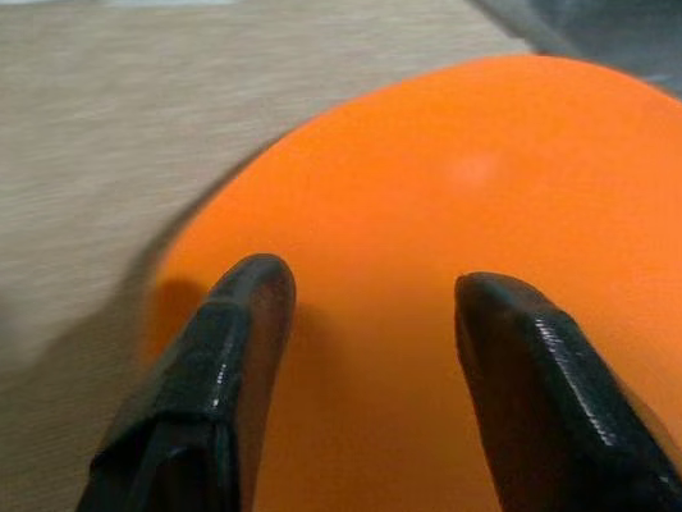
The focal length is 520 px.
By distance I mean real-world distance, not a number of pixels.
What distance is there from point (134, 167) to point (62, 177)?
0.083 feet

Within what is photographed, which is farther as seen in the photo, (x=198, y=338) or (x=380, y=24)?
(x=380, y=24)

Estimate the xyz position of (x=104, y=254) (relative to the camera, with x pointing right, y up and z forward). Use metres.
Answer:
(-0.073, 0.000, 0.156)

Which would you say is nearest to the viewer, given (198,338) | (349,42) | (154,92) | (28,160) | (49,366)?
(198,338)

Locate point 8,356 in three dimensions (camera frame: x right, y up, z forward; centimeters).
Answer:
(-8.7, -2.6, 13.2)

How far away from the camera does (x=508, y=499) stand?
3.07 inches

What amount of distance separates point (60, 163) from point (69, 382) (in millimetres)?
92

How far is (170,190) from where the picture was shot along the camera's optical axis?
0.576ft

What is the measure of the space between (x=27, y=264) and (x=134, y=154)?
0.058m

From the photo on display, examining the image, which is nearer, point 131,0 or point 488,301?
point 488,301

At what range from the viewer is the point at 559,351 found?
0.069m

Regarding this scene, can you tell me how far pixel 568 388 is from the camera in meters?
0.064

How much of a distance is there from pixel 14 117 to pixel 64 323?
0.365ft

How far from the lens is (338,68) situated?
244 millimetres

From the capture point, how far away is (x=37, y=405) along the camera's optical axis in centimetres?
12.4

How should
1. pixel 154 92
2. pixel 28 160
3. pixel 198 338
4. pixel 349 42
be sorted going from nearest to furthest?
1. pixel 198 338
2. pixel 28 160
3. pixel 154 92
4. pixel 349 42

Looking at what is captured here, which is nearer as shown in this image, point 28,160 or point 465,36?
point 28,160

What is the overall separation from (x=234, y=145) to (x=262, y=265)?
110mm

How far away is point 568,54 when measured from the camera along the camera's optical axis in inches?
11.12

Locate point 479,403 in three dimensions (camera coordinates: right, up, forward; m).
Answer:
(0.024, -0.026, 0.091)

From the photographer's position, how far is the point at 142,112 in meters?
0.209

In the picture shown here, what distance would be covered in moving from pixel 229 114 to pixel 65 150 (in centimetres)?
6.4

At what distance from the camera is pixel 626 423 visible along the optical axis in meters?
0.060
